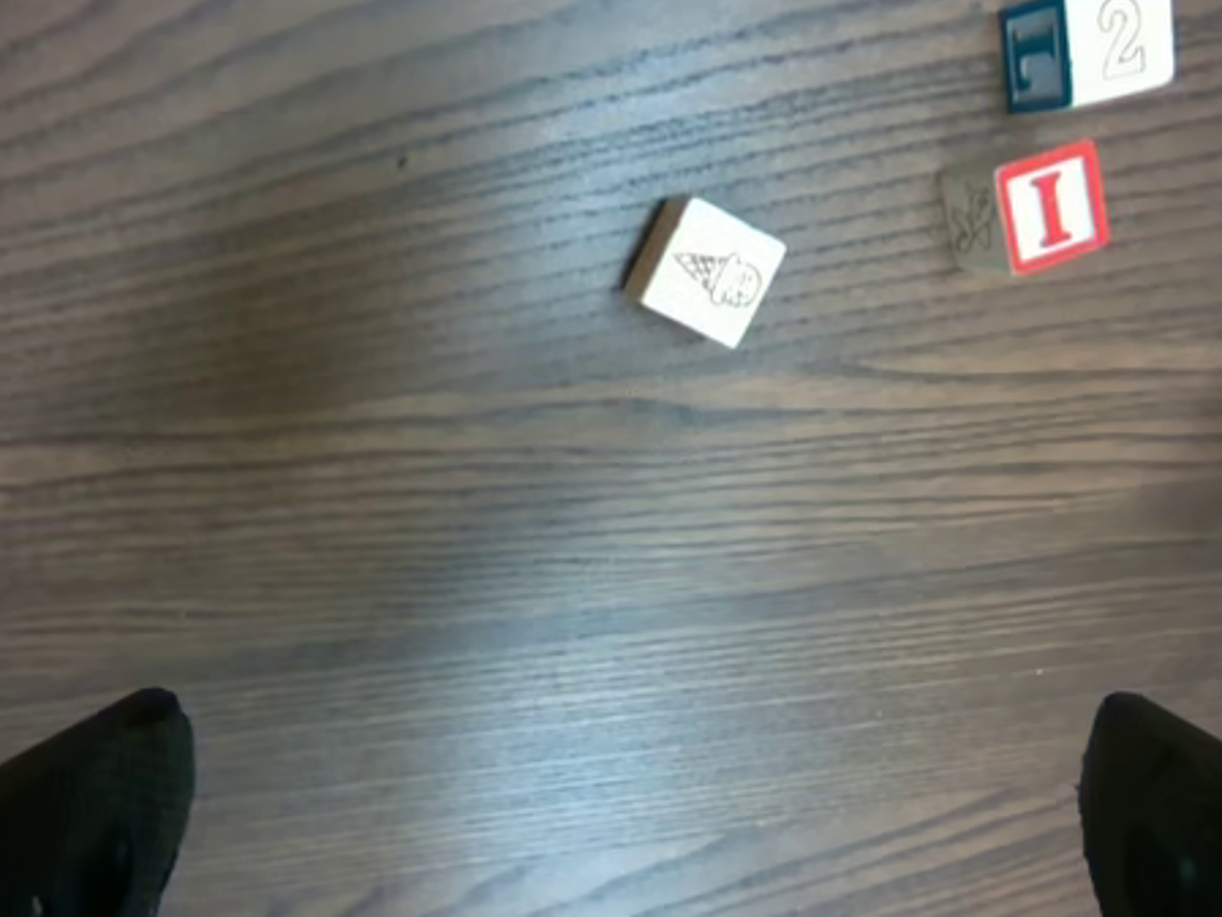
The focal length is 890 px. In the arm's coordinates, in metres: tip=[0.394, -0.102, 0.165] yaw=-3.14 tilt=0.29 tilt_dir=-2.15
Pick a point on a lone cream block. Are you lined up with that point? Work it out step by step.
Lone cream block: pixel (703, 273)
Spot straight below the gripper: (526, 416)
Error right in the image ≈ 0.044 m
Error up in the image ≈ 0.043 m
Image right, in the arm's axes = (cos(yaw), sin(yaw)) = (cos(-3.14), sin(-3.14)) = (-1.000, -0.002)
Image up, in the arm's axes = (-sin(yaw), cos(yaw)) = (0.002, -1.000)
Move = error right × image right + error up × image up = 0.044 × (-1.000, -0.002) + 0.043 × (0.002, -1.000) = (-0.044, -0.043) m
Goal = tip + move = (0.394, -0.102) + (-0.044, -0.043) = (0.350, -0.145) m
Length of the move = √((-0.044)² + (-0.043)²) = 0.062 m
Lined up (within 0.02 m)? 0.062 ≥ 0.02, so no
